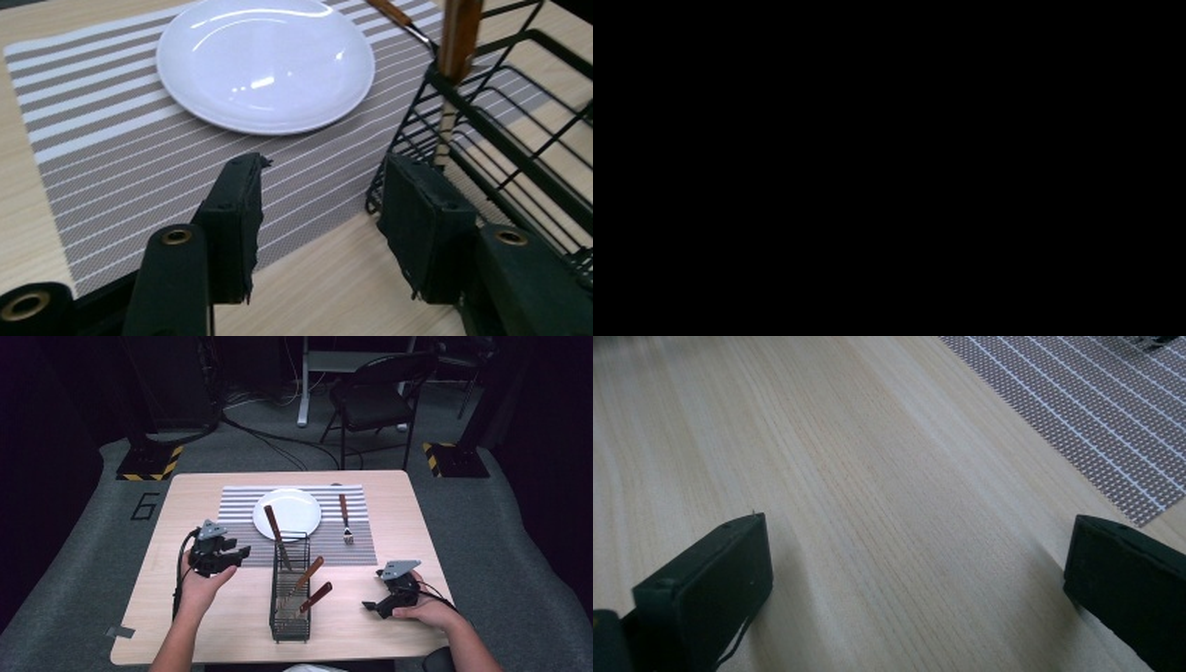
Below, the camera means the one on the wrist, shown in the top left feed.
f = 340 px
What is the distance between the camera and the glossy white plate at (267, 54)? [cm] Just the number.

33.2

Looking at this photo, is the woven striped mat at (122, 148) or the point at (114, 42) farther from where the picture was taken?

point at (114, 42)

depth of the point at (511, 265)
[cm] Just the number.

6.1

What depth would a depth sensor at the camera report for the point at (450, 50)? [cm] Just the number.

13.2

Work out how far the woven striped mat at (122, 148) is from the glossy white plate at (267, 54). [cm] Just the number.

16.0

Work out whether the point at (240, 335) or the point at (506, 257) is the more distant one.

point at (240, 335)

